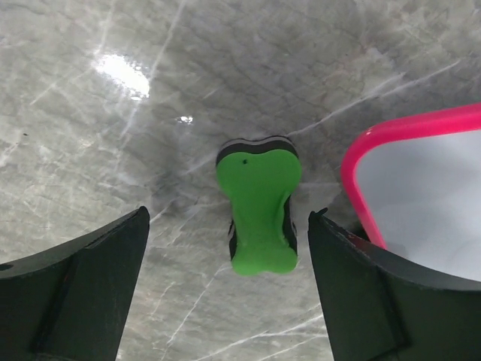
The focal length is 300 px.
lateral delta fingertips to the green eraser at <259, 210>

1.5 centimetres to the right

